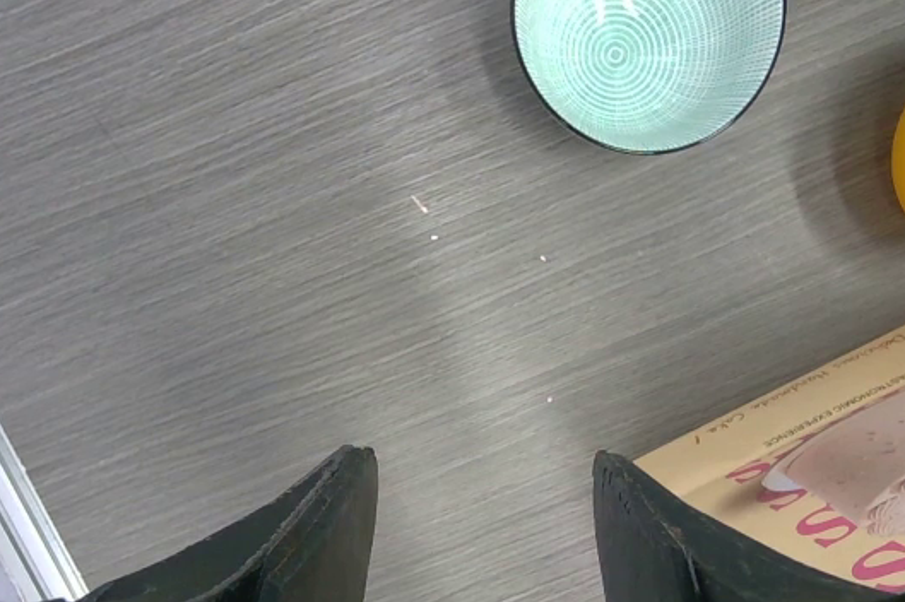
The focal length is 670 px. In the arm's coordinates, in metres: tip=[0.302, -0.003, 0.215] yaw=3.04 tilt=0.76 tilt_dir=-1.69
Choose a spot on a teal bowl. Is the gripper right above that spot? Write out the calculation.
Teal bowl: pixel (645, 59)
Going straight down, the gripper lands at: (478, 367)
Error right in the image ≈ 0.079 m
Error up in the image ≈ 0.149 m
Image right, in the arm's axes = (cos(yaw), sin(yaw)) = (cos(3.04), sin(3.04)) = (-0.995, 0.101)
Image up, in the arm's axes = (-sin(yaw), cos(yaw)) = (-0.101, -0.995)
Move = error right * image right + error up * image up = 0.079 * (-0.995, 0.101) + 0.149 * (-0.101, -0.995) = (-0.094, -0.140) m
Target = tip + move = (0.302, -0.003) + (-0.094, -0.140) = (0.208, -0.143) m
Length of the move = sqrt((-0.094)^2 + (-0.140)^2) = 0.169 m
Lined up (within 0.02 m)? 0.169 >= 0.02, so no
